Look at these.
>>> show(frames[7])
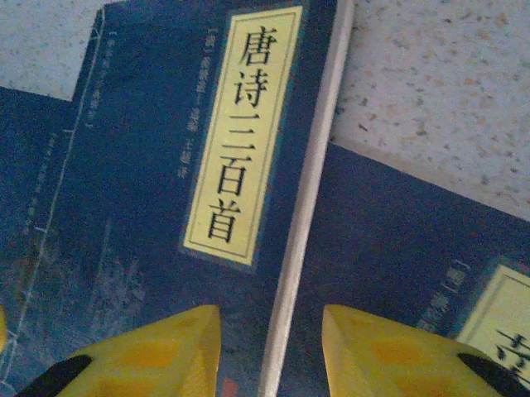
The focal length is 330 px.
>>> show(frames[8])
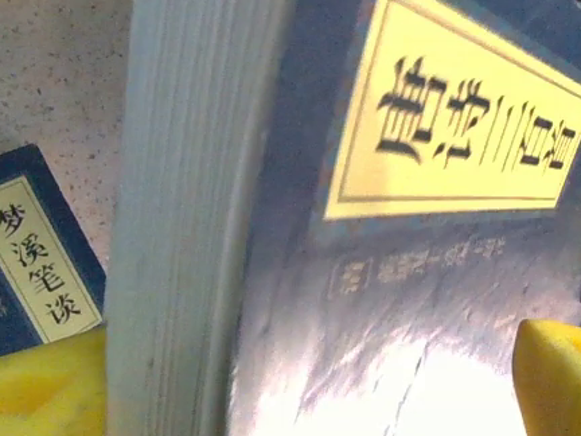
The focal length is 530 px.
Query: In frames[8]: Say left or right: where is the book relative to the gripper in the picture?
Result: left
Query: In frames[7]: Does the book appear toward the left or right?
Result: left
